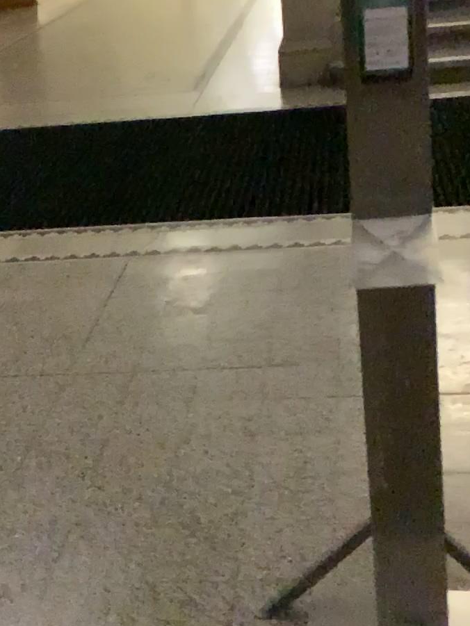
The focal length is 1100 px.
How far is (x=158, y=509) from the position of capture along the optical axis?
2586mm

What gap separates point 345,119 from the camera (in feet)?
5.69

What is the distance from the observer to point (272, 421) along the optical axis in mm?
2926

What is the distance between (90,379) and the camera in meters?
3.25

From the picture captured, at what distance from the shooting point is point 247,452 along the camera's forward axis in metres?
2.79

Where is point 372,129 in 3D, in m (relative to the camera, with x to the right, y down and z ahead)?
(0.22, -0.29, 1.74)

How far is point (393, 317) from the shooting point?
186 centimetres

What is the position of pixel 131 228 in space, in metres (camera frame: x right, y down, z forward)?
(-0.43, -0.35, 4.55)

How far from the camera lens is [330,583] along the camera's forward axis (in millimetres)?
2264

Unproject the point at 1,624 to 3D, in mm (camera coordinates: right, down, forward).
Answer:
(-464, 618, 2234)

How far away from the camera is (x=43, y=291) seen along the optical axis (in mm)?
3951

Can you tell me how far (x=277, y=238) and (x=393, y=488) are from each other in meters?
2.27

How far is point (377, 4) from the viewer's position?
1.57 m
